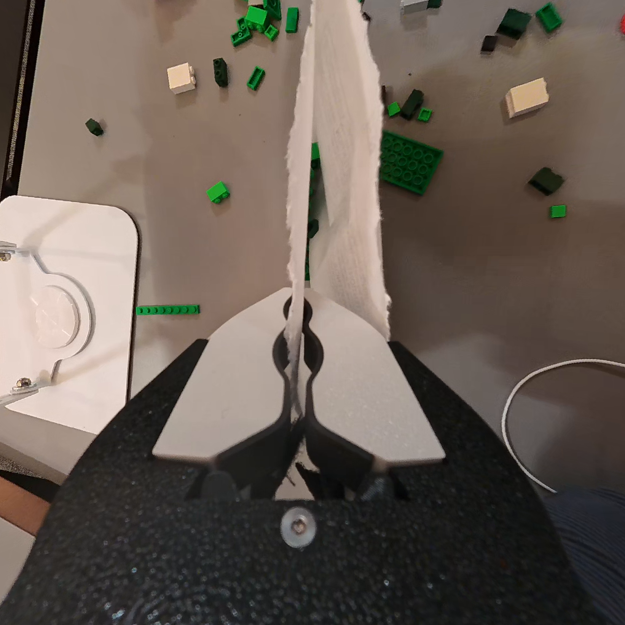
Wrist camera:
Query: Which has more distance from the camera: the spot at pixel 444,436 or the spot at pixel 515,33?
Result: It would be the spot at pixel 515,33.
Query: Can you see whether the spot at pixel 552,421 or the spot at pixel 38,77 is farther from the camera?
Result: The more distant is the spot at pixel 38,77.
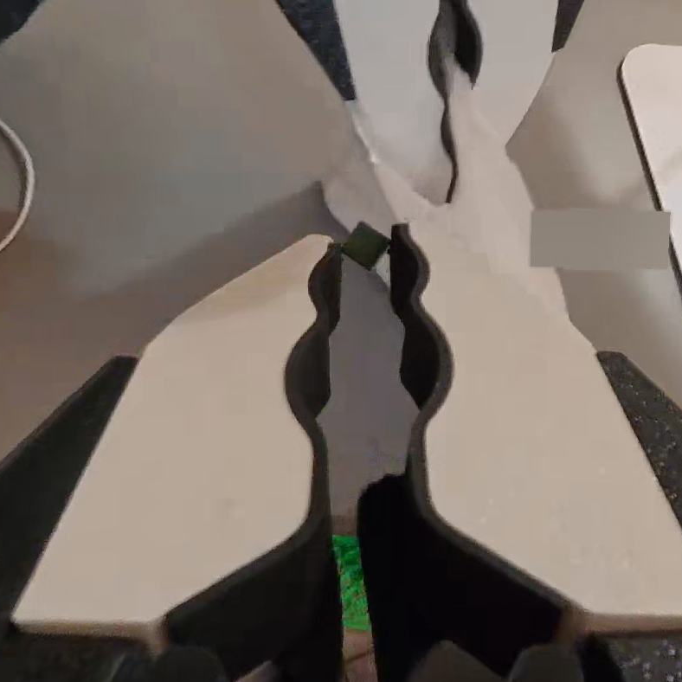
Query: Which has more distance from the camera: the spot at pixel 238,517 or the spot at pixel 373,395?
Result: It would be the spot at pixel 373,395.
Query: Can you see whether the spot at pixel 120,453 or the spot at pixel 350,514 is farther from the camera?
Result: The more distant is the spot at pixel 350,514.
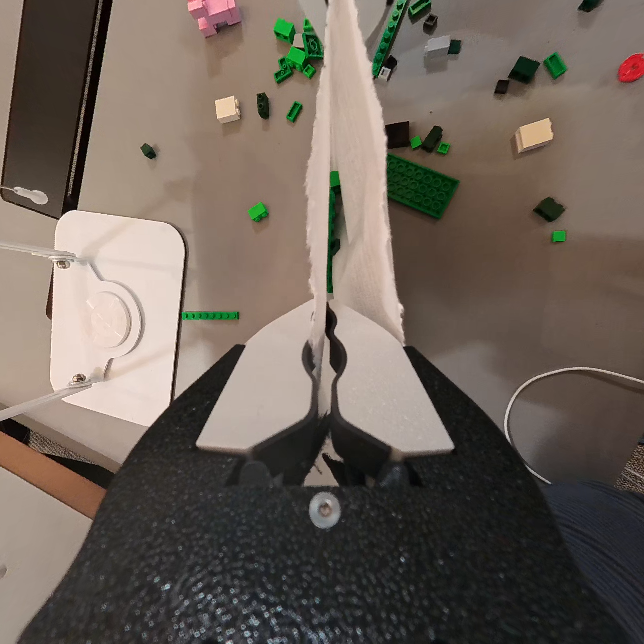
Query: Which has more distance from the camera: the spot at pixel 309,292 or the spot at pixel 231,391?
Result: It would be the spot at pixel 309,292.
Query: Can you see whether the spot at pixel 104,176 or the spot at pixel 495,20 is farther from the camera?
Result: The more distant is the spot at pixel 104,176.
